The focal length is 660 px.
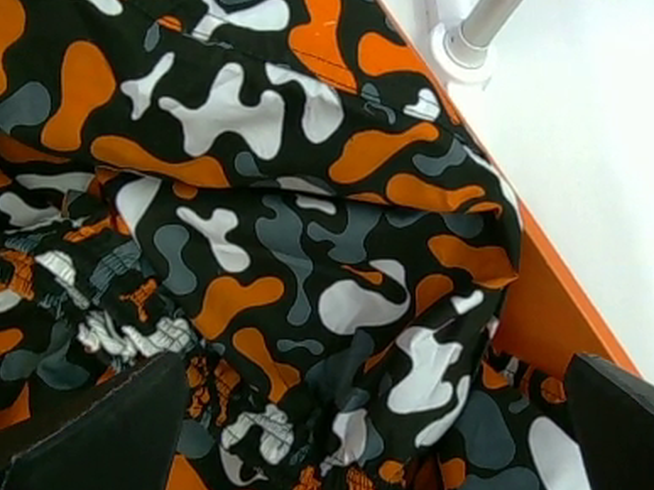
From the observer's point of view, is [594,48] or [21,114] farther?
[594,48]

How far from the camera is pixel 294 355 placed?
33.9cm

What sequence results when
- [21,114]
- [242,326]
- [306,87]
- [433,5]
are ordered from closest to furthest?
[306,87]
[21,114]
[242,326]
[433,5]

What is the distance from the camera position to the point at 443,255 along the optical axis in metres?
0.31

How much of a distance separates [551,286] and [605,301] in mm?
216

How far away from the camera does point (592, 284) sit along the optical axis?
0.47m

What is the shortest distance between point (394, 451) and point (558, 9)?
1.430 feet

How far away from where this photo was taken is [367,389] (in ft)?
0.96

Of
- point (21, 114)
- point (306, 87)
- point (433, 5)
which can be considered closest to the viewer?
point (306, 87)

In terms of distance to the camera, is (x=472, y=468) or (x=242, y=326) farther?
(x=242, y=326)

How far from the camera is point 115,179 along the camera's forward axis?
1.059ft

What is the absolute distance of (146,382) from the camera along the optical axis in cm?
12.6

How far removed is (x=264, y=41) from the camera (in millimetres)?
256

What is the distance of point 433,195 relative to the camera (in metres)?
0.27

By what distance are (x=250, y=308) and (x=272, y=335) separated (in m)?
0.02

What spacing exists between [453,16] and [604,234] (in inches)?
8.01

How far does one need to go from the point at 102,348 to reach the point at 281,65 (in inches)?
5.83

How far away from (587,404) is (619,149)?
1.455 feet

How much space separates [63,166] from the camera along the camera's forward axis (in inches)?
13.19

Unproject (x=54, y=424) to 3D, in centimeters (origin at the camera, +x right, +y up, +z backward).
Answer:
(-4.0, -2.7, -10.0)

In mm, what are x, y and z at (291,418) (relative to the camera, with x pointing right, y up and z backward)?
(-18, -87, -329)

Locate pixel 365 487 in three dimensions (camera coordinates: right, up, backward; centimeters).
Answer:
(1.7, -10.9, -29.0)

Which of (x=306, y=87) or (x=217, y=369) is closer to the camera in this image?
(x=306, y=87)
